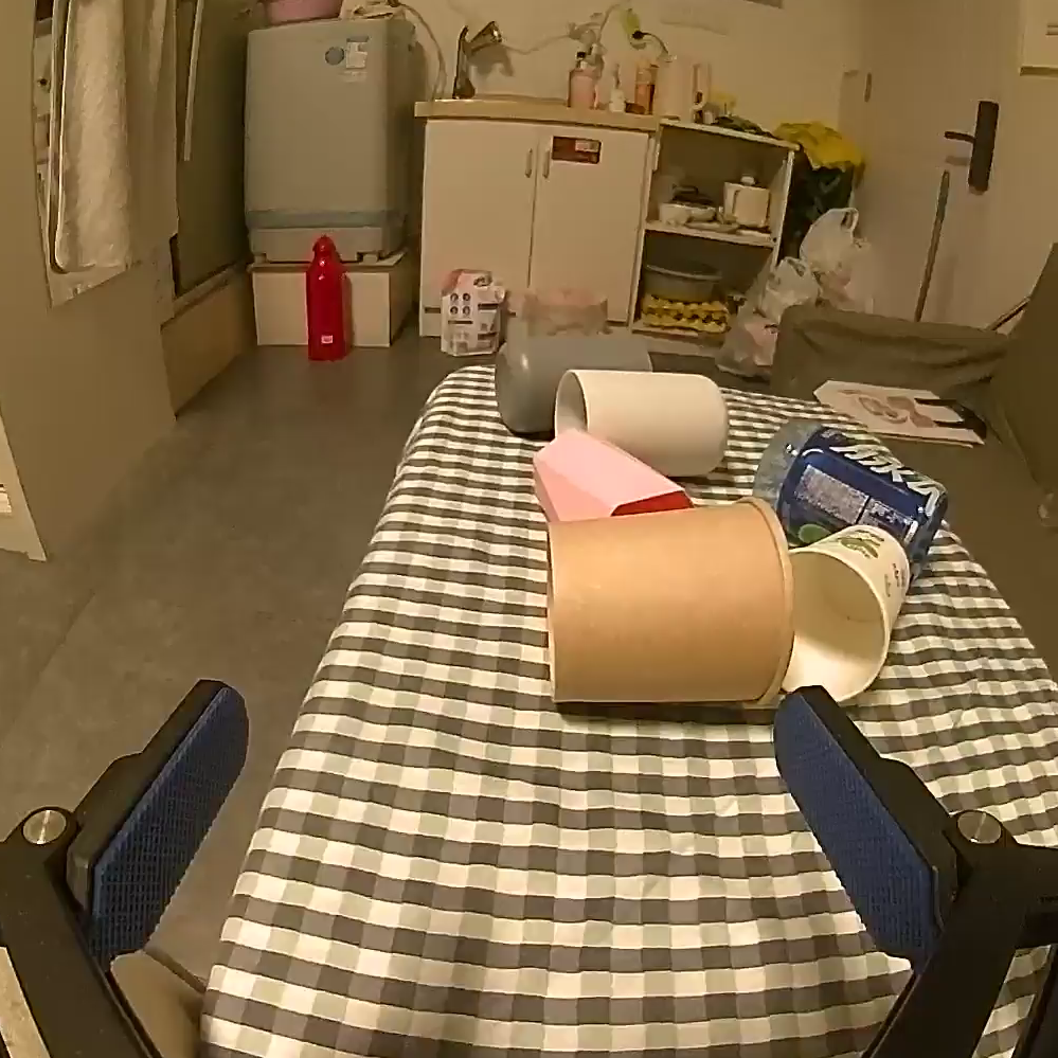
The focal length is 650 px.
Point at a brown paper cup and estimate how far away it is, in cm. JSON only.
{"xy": [670, 604], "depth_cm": 22.0}
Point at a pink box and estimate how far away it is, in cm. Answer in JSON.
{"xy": [583, 480], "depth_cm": 31.4}
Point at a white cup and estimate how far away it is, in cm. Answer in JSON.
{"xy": [847, 580], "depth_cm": 24.2}
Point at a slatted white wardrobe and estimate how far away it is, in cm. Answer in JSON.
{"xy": [30, 394], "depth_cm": 94.5}
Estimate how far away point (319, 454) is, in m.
1.439
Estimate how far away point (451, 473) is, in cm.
41.0
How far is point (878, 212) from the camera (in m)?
1.745
